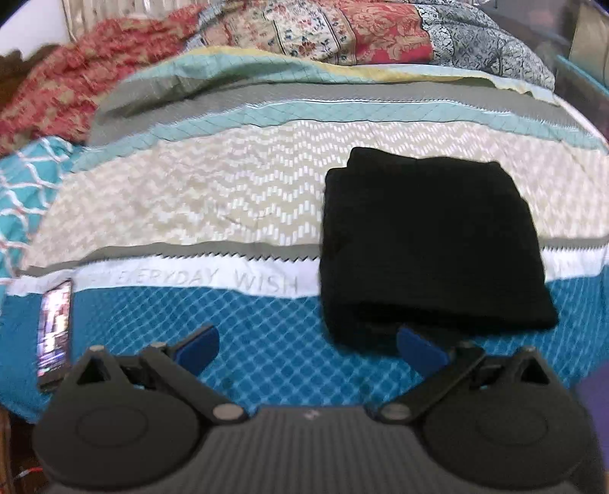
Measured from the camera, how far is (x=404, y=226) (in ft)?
0.742

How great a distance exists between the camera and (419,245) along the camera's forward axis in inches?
8.50

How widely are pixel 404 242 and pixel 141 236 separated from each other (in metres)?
0.302

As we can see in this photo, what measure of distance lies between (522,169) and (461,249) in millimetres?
284

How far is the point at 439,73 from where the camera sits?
523 mm

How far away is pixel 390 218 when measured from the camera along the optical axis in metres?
0.231

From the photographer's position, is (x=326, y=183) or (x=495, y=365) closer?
(x=495, y=365)

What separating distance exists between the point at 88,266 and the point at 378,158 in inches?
15.25

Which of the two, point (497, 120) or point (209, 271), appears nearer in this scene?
point (209, 271)

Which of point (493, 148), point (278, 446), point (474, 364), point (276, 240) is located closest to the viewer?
point (278, 446)

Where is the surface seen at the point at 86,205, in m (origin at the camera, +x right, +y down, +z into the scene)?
(-0.402, -0.102, 0.385)

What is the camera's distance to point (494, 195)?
0.739 ft

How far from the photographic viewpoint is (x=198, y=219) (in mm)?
319

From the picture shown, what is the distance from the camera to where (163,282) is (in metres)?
0.273

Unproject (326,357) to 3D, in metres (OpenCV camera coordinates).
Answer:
(0.012, 0.078, 0.223)

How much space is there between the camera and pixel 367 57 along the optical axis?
1.815 feet

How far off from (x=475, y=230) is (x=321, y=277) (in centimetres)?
14.2

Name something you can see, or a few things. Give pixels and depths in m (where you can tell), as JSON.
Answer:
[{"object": "patterned bedspread", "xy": [213, 198], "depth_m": 0.329}, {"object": "black pants", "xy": [426, 243], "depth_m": 0.216}, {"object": "phone", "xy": [55, 334]}]
